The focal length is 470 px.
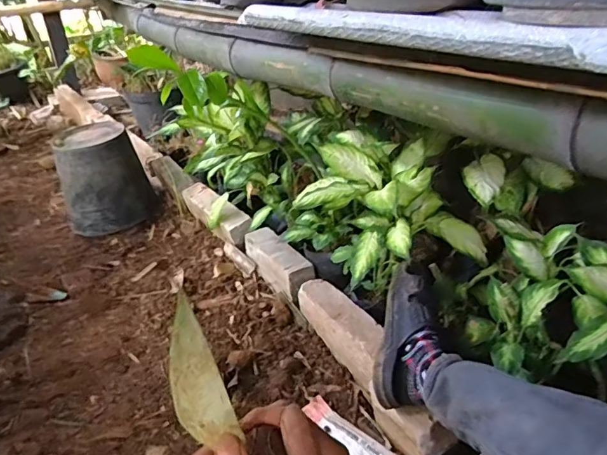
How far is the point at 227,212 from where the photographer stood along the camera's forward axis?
142.7 cm

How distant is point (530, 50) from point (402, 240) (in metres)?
0.61

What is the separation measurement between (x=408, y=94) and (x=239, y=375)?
79.8 cm

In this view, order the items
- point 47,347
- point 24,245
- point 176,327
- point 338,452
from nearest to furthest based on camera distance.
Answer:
point 176,327 < point 338,452 < point 47,347 < point 24,245

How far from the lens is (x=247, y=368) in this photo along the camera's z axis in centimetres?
111.1

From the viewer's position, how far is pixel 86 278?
150.2cm

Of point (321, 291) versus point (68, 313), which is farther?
point (68, 313)

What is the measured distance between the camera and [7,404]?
107.8 cm

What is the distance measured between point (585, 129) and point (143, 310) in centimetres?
123.2

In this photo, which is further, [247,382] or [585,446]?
[247,382]

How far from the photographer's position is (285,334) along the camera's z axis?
1178 millimetres

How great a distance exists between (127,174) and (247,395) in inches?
39.92

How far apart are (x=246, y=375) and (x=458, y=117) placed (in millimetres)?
819

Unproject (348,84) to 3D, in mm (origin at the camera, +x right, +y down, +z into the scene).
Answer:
(63, -197, 628)

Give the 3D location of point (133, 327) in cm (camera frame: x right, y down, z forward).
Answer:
(-45.5, 26.4, 128.5)

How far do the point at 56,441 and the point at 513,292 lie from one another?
95.7 cm

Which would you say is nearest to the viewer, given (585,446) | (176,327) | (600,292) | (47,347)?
(176,327)

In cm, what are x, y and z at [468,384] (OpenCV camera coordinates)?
(22.7, 21.4, 65.0)

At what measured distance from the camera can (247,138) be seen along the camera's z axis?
4.411 ft

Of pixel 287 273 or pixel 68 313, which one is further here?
pixel 68 313

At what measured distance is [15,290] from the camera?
1465mm

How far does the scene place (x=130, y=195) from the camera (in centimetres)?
172.0

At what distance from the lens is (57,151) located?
5.228 ft
